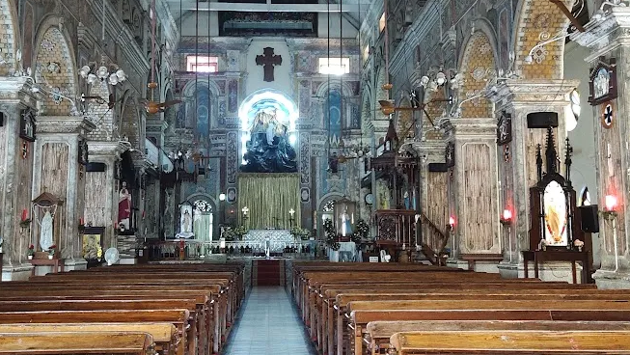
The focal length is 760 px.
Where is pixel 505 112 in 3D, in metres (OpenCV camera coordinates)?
(3.12, -1.08, 12.51)

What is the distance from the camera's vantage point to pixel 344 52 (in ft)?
101

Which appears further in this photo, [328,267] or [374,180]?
[374,180]

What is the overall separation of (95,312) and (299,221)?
81.2 feet

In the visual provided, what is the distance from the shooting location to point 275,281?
2196 centimetres

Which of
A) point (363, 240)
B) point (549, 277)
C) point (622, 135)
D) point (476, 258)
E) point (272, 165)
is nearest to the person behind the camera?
point (622, 135)

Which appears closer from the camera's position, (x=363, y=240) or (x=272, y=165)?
(x=363, y=240)

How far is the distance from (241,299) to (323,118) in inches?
611

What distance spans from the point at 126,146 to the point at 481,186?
8687mm

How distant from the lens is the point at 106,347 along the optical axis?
3.77 m

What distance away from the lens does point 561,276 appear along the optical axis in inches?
460

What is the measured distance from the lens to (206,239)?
29084 mm

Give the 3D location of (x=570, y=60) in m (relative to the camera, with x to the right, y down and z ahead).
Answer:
(6.26, -2.88, 18.64)

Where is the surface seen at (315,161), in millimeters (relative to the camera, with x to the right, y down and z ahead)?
(32, -643, 30156)

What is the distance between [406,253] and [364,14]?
14.5 metres

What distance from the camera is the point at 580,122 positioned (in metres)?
17.7

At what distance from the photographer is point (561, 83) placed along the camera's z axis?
1196cm

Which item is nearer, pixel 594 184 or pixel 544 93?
pixel 544 93

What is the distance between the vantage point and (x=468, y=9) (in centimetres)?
1419

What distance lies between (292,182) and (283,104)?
11.3 feet

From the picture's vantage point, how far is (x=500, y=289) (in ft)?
24.7

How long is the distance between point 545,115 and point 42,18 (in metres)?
8.37

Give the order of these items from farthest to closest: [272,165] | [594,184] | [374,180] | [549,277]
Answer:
[272,165] > [374,180] > [594,184] > [549,277]
